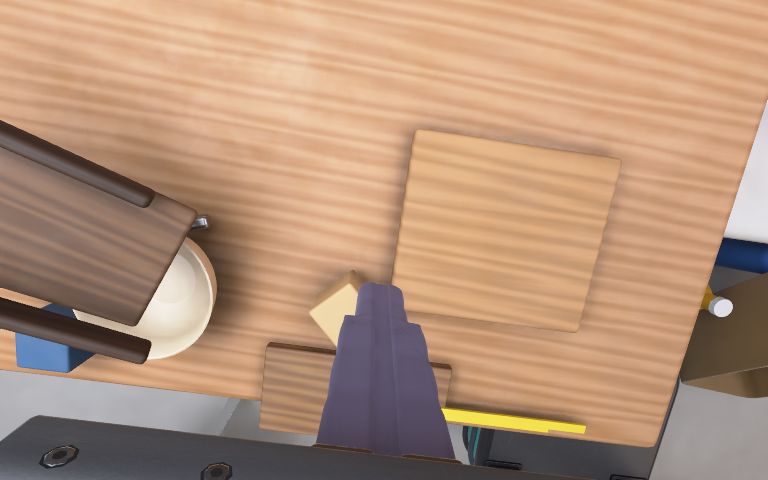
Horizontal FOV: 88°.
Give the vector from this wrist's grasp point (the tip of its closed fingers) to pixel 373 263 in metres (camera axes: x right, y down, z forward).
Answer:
(-0.008, -0.009, 0.210)

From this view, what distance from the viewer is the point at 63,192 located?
26.6 centimetres

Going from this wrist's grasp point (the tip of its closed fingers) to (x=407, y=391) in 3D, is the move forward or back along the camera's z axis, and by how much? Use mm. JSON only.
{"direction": "back", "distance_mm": 94}

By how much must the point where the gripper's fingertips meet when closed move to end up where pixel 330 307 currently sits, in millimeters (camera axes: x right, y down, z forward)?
(-47, 29, 166)

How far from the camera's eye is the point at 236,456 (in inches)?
2.64

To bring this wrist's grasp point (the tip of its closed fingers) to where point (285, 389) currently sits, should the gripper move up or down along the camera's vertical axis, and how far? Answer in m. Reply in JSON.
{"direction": "down", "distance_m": 0.126}

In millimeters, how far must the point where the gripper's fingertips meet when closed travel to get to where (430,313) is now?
212

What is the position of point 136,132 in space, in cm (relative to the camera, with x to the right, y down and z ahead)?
(-23.8, -10.4, 38.6)

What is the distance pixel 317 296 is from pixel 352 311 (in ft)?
0.173

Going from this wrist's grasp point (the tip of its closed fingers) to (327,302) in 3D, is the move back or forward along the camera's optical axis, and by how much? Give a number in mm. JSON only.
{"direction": "forward", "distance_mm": 165}

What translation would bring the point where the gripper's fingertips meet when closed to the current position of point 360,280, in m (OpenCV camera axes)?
(-0.021, 0.007, 0.202)

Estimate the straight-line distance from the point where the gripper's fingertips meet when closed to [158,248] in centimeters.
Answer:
19.2

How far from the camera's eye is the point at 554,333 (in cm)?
43.3

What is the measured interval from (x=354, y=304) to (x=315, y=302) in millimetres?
43

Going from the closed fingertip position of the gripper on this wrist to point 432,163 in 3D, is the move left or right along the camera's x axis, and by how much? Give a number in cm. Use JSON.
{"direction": "right", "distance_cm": 4.8}

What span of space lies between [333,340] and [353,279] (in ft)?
0.198

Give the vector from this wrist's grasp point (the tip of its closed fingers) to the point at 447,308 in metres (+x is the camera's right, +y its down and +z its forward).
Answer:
(0.067, 0.035, 0.200)

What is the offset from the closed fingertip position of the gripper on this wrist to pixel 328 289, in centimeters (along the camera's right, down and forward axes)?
(-5.3, 1.6, 19.7)

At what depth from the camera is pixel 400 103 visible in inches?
15.06

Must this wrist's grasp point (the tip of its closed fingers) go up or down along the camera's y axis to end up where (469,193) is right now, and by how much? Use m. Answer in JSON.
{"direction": "up", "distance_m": 0.078}
